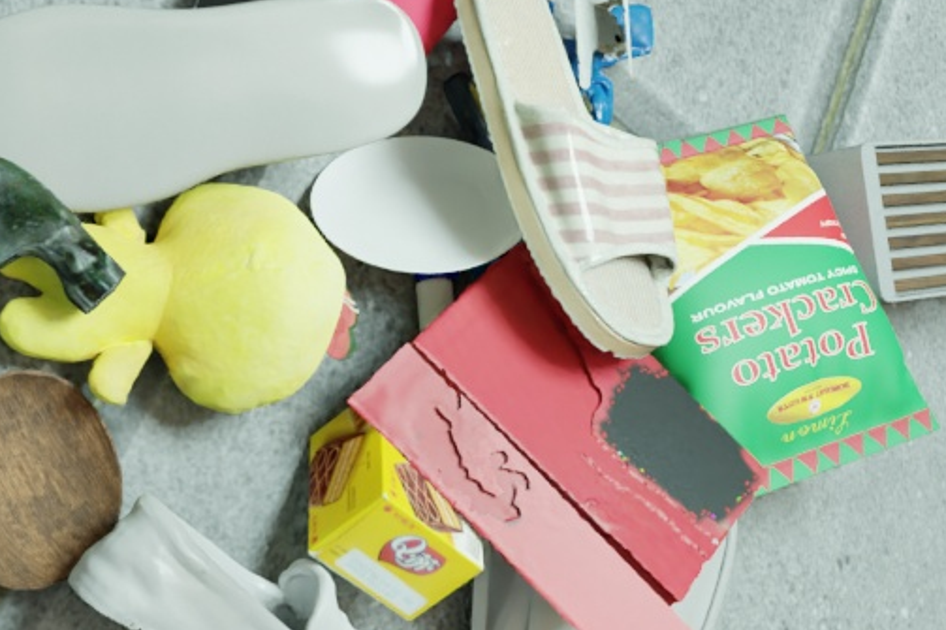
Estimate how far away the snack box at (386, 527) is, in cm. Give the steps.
Edges: (313, 433), (460, 588)
Real size: about 12.4 cm
Apparent size = sqrt((460 - 313)^2 + (588 - 433)^2) = 214 px
Focal length: about 1730 px
Depth = focal length * real size / apparent size = 1730 * 12.4 / 214 = 100.2 cm
